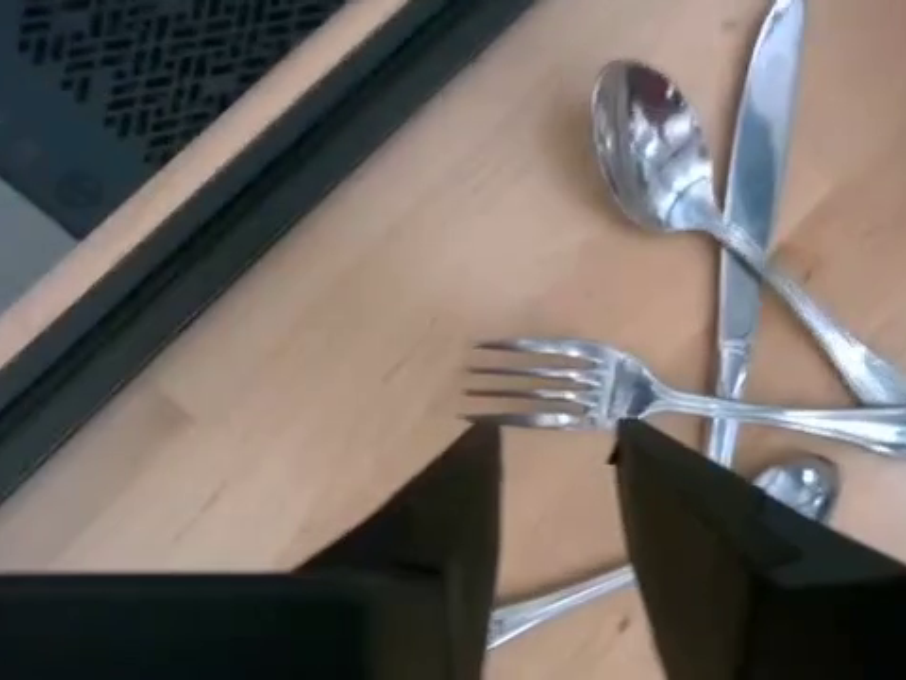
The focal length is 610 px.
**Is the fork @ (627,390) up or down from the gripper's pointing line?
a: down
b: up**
a

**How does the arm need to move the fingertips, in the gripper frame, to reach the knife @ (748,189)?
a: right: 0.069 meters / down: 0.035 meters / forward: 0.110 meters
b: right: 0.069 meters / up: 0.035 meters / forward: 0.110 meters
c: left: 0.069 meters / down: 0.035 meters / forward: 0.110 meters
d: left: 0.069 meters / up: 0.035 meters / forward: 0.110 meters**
b

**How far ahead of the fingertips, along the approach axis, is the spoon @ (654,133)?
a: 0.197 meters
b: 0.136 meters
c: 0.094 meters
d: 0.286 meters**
c

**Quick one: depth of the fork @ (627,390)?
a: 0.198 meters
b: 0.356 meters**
a

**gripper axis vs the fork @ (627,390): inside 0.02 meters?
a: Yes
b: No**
b

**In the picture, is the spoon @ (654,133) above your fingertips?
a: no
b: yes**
b

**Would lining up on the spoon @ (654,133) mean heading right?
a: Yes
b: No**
a

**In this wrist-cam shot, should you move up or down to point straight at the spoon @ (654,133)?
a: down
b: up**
b

